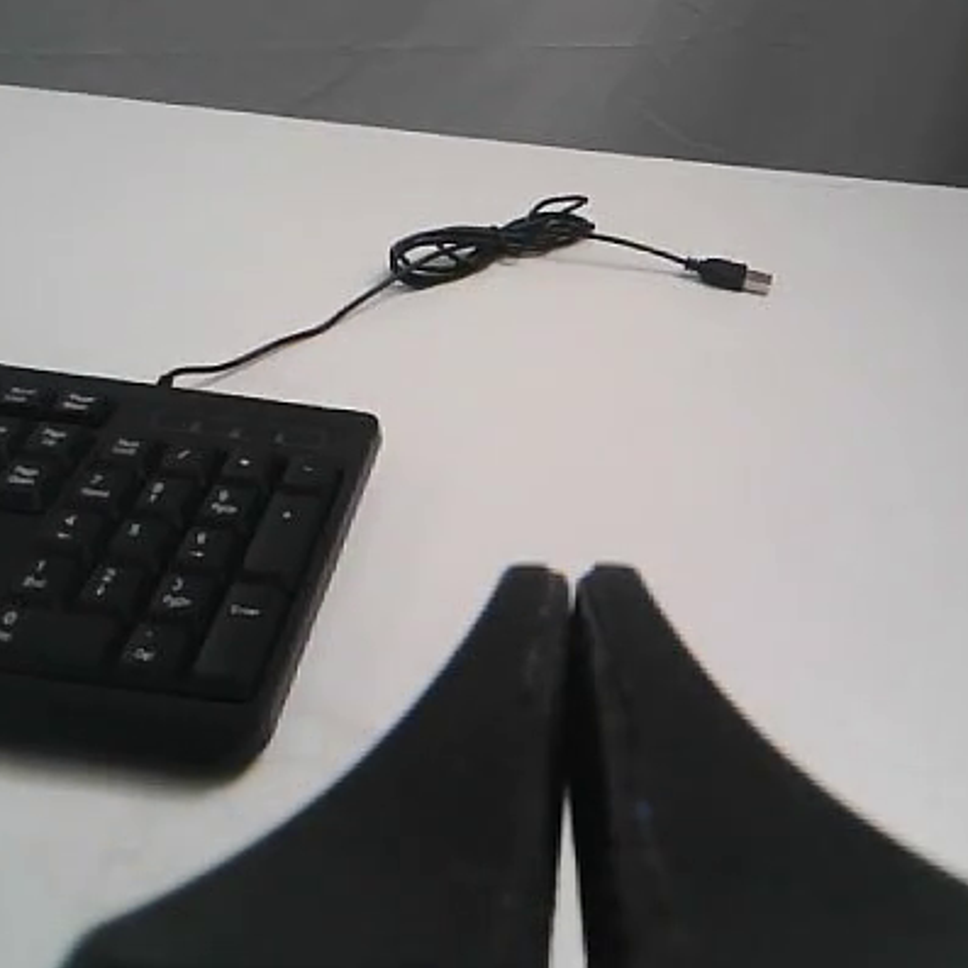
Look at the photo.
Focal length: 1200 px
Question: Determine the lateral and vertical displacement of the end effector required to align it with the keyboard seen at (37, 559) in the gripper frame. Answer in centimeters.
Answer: left by 14.2 / down by 9.0

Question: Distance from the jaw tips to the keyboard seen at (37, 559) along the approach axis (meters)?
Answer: 0.196

